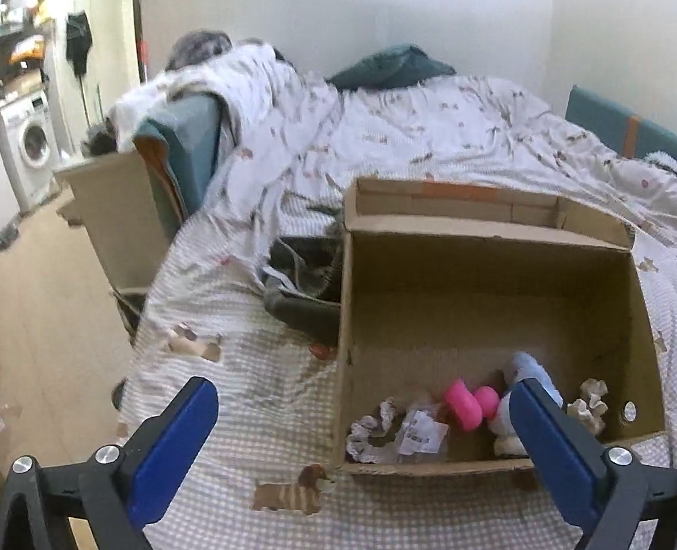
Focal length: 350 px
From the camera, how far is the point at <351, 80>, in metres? 1.341
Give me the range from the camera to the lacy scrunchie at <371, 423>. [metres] 0.288
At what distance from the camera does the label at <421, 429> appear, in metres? 0.265
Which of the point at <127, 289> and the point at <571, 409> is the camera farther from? point at <127, 289>
